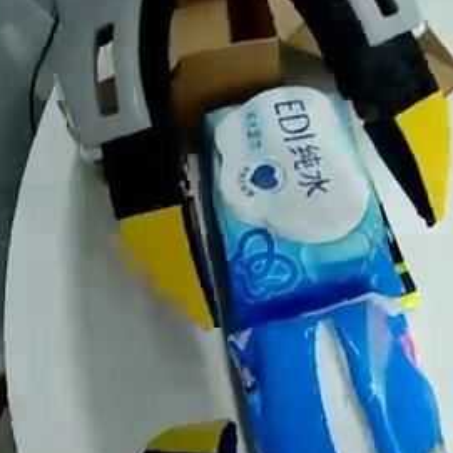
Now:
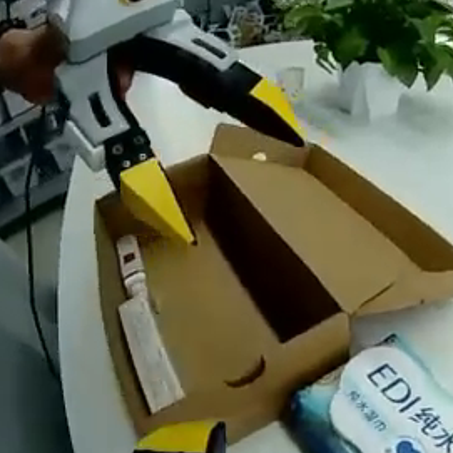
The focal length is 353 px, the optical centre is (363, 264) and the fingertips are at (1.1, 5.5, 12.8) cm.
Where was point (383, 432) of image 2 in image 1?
[254, 150]
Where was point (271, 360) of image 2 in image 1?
[189, 61]
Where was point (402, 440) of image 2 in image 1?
[266, 164]
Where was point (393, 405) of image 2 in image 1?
[282, 133]
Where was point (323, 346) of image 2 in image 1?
[250, 69]
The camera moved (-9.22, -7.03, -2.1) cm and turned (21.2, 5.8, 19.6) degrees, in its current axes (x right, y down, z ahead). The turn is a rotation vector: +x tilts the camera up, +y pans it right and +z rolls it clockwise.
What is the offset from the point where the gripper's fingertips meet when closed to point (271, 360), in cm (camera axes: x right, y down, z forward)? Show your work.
Same point in image 1: (189, 61)
Lens distortion: too large to triangulate
Depth ≈ 20.2 cm
Right of the camera ≈ -5.5 cm
Down from the camera ≈ 5.8 cm
Offset = (right, down, depth) - fingertips = (-5.5, 5.8, 20.2) - (1.1, 5.5, 12.8) = (-6.6, 0.3, 7.4) cm
Would the fingertips close on that exact spot? no
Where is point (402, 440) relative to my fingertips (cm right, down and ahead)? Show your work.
Same point in image 1: (266, 164)
Lens distortion: significant, but it mostly cancels in the depth
Without the rotation = (266, 164) rotated by (-21.2, -5.8, -19.6) degrees = (222, 339)
Disparity in x = 222 - 402 = -180 px
Pixels from centre = 222 - 363 = -141 px
Depth = (focal length · move right - pixels from centre · move ahead) / disparity = (353 · (-9.22) - (-141) · (-2.1)) / (-180) = (-3254.66 - 296.1) / (-180) = -3550.76 / (-180) = 19.7 cm
Right of the camera ≈ 2.4 cm
Down from the camera ≈ 10.8 cm
Offset = (right, down, depth) - fingertips = (2.4, 10.8, 19.7) - (1.1, 5.5, 12.8) = (1.3, 5.3, 6.9) cm
Would the fingertips close on that exact spot? no
